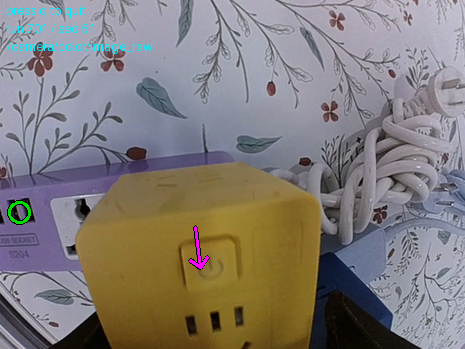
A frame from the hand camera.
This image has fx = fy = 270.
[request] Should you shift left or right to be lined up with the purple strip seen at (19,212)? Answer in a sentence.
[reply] The answer is left.
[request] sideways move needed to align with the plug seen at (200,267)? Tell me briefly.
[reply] 7 millimeters left, approximately.
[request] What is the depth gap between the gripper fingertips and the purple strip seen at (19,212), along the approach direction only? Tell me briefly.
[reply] Approx. 26 millimeters.
